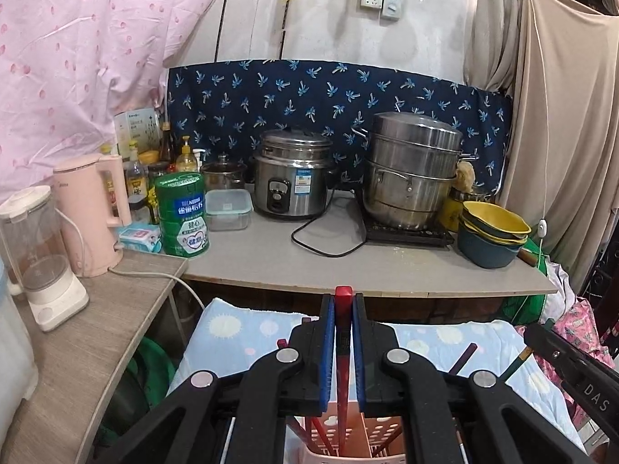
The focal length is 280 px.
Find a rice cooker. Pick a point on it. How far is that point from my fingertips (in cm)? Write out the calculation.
Where the fingertips would meet: at (342, 301), depth: about 13.1 cm
Rice cooker: at (292, 181), depth: about 79.1 cm
Ahead = object depth - fingertip depth = 79.1 - 13.1 = 66.0 cm
Right of the fingertips: about -14.4 cm
Down from the fingertips: about -17.1 cm
Straight-line distance = sqrt(ahead^2 + right^2 + down^2) = sqrt(66.0^2 + (-14.4)^2 + (-17.1)^2) = 69.7 cm
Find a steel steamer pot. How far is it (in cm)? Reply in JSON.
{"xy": [412, 170], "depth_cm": 72.3}
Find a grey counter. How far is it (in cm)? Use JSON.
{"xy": [296, 264], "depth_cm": 65.2}
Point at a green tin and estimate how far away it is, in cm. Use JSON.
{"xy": [182, 215], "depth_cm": 55.2}
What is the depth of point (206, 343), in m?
0.410
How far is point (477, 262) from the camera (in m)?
0.763
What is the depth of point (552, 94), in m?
0.795
